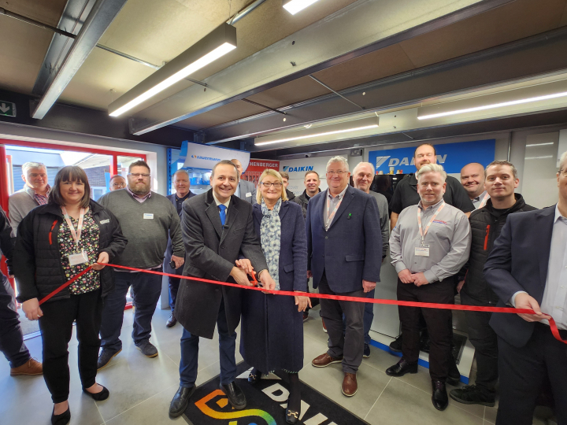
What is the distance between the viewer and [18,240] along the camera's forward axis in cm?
160

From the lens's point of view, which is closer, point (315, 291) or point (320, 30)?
point (320, 30)

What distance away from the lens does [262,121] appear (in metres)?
4.81

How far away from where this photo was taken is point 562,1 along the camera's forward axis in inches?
78.0

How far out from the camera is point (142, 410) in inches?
78.0

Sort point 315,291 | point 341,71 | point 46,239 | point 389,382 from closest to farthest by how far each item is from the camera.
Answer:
point 46,239 → point 389,382 → point 341,71 → point 315,291

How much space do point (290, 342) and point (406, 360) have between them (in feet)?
4.59

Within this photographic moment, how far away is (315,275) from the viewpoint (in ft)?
8.25

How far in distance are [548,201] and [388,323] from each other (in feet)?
15.1

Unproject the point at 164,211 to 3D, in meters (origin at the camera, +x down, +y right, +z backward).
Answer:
(-0.01, -1.39, -2.80)

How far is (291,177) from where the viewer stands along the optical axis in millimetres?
8626

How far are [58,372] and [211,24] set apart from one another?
298 cm

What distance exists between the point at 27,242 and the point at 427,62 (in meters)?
4.01

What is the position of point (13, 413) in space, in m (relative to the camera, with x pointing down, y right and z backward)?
(1.65, -2.21, -1.89)

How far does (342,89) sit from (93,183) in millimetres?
4691

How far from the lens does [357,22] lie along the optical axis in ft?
6.24

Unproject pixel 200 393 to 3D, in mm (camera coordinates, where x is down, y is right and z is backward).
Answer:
(1613, -749, -2172)

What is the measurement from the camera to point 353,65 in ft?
9.36

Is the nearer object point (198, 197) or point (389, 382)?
point (198, 197)

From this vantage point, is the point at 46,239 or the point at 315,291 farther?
the point at 315,291

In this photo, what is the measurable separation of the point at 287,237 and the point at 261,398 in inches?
56.3

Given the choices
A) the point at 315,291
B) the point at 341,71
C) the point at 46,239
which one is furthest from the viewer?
the point at 315,291

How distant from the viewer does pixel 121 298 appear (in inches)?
101
